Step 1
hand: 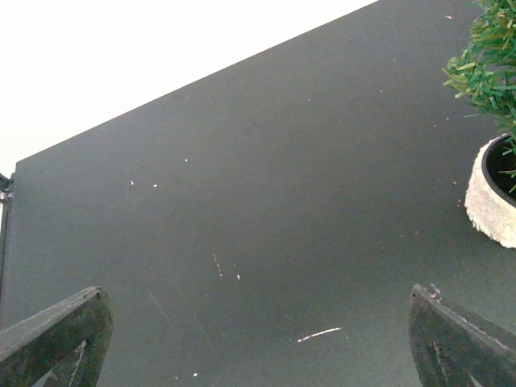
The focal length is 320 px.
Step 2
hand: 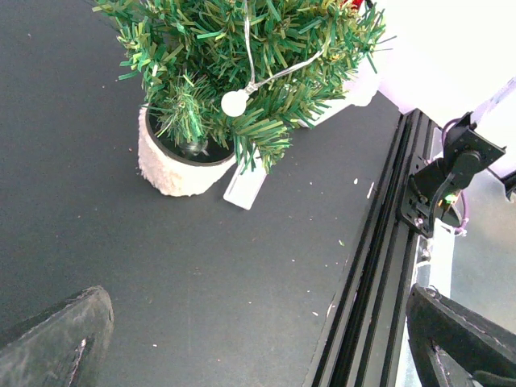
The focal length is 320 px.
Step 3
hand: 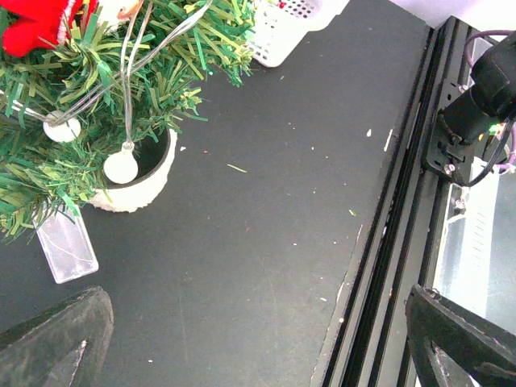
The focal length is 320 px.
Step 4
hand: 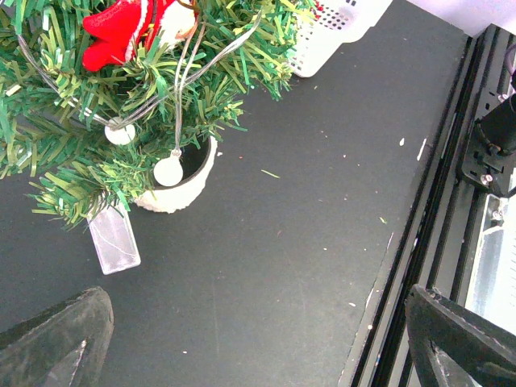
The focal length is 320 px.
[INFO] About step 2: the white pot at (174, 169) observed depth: 28.5 cm.
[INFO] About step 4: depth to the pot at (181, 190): 29.1 cm.
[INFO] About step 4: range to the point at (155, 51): 13.5 cm.
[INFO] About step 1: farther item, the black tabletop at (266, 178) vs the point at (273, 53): The point at (273, 53).
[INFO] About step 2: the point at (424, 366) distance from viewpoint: 8.4 cm.
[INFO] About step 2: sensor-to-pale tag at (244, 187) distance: 39.2 cm.
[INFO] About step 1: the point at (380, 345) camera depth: 28.2 cm.
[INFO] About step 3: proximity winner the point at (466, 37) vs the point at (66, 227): The point at (66, 227).
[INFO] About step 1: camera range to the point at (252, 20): 56.1 cm.
